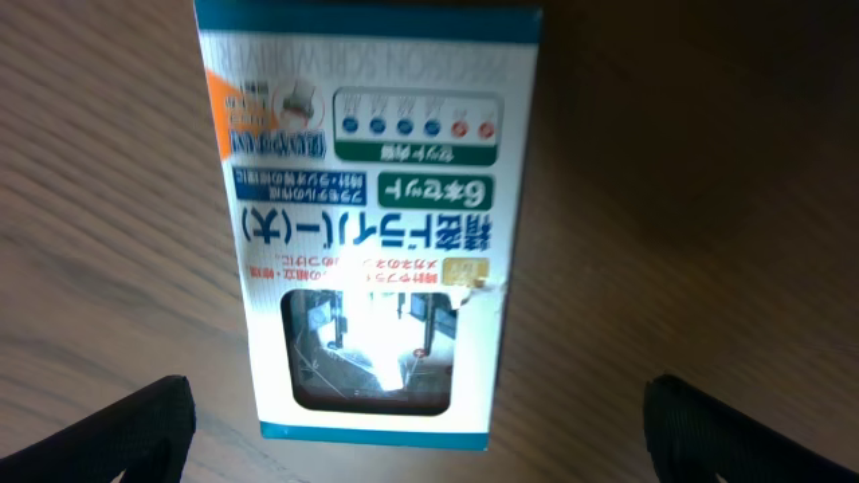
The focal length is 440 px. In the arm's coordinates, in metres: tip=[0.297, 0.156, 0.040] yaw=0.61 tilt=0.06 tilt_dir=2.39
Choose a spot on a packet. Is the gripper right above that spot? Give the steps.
Packet: pixel (371, 95)
Spot straight below the gripper: (430, 314)
Offset right in the image ≈ -0.014 m
Offset up in the image ≈ 0.060 m
Image right, in the arm's axes = (cos(yaw), sin(yaw)) = (cos(0.61), sin(0.61)) = (0.820, 0.573)
Image up, in the arm's axes = (-sin(yaw), cos(yaw)) = (-0.573, 0.820)
Move = offset right × image right + offset up × image up = -0.014 × (0.820, 0.573) + 0.060 × (-0.573, 0.820) = (-0.046, 0.041) m
Goal = tip + move = (0.297, 0.156) + (-0.046, 0.041) = (0.251, 0.197) m
Distance to move = √((-0.046)² + 0.041²) = 0.062 m
Lined up (within 0.02 m)? 0.062 ≥ 0.02, so no
